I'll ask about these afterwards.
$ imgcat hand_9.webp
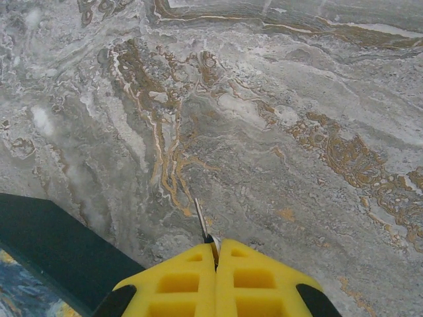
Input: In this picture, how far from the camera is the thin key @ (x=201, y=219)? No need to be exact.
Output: Around 6 inches
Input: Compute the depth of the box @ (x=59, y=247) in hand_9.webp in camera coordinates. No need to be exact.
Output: Around 5 inches
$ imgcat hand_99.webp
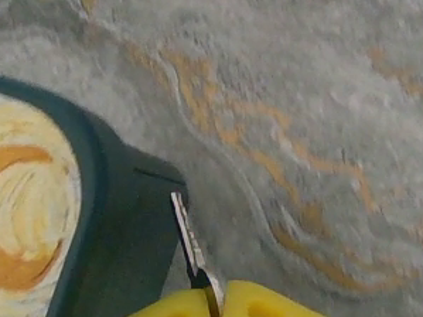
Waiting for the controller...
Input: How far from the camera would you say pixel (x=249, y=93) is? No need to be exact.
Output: Around 6 inches
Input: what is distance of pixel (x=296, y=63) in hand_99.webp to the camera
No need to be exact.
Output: Around 6 inches
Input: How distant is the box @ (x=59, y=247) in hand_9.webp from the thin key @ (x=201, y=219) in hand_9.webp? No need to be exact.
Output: Around 3 inches
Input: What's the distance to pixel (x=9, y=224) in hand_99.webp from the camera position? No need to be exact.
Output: Around 3 inches
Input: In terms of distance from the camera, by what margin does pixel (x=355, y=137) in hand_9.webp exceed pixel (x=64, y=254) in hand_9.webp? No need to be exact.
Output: Around 1 inch
